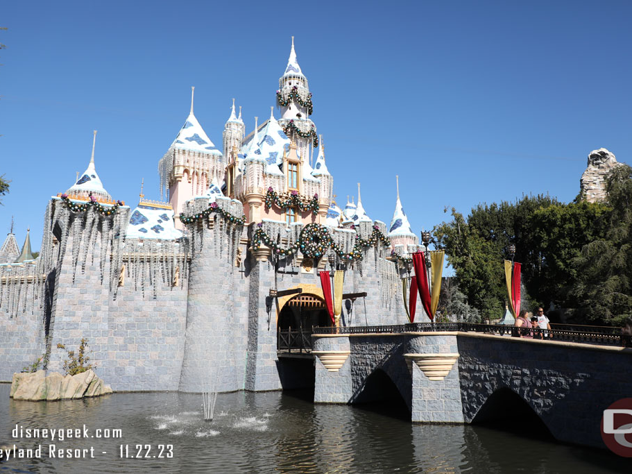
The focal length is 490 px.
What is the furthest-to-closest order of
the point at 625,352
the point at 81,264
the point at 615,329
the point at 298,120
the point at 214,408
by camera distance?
the point at 298,120 → the point at 81,264 → the point at 214,408 → the point at 615,329 → the point at 625,352

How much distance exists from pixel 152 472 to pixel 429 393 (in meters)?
10.2

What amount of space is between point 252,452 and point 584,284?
2632cm

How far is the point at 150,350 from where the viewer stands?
2651 centimetres

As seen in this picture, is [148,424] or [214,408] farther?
[214,408]

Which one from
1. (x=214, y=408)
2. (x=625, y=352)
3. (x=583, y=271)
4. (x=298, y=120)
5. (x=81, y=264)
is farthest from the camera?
(x=298, y=120)

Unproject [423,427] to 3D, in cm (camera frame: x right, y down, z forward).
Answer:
(390, 690, 1799)

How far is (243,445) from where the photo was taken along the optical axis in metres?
15.5

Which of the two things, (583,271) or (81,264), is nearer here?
(81,264)

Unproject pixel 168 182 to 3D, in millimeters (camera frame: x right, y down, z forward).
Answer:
(-10654, -3921, 35715)

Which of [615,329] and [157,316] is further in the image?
[157,316]

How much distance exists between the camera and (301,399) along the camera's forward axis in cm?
2492

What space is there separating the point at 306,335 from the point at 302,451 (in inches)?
525

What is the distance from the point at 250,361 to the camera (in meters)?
27.6

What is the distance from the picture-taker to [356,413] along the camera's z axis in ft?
70.0

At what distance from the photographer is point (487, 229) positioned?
160ft

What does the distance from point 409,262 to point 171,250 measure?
1817 cm

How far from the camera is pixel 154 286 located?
27169 millimetres

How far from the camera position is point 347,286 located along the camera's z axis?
3114 cm

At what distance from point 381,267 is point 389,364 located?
12260mm

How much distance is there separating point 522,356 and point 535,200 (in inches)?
1470

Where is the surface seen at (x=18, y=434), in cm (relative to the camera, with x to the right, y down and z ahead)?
(-986, 655, 1630)

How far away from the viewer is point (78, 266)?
83.6 feet
